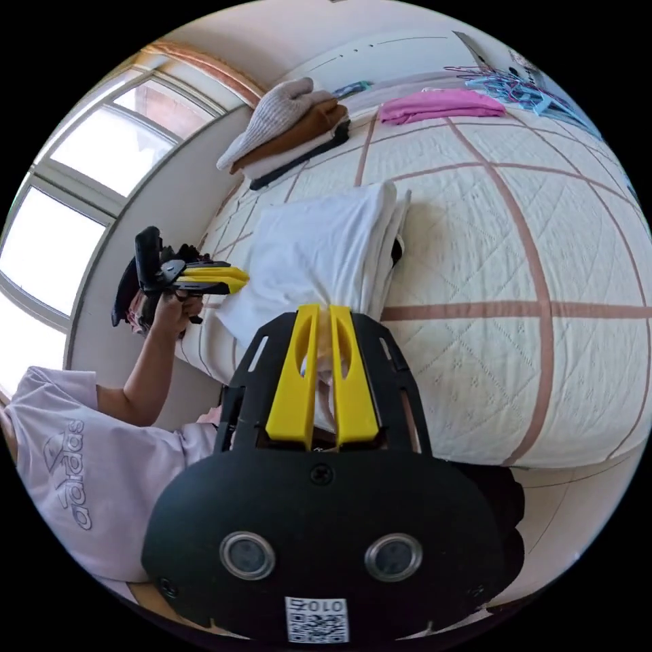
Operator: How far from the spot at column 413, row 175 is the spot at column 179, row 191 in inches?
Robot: 51.0 inches
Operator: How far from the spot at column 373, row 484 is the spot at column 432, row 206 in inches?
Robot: 9.1 inches
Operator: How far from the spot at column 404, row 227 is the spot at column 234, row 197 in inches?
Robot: 38.1 inches
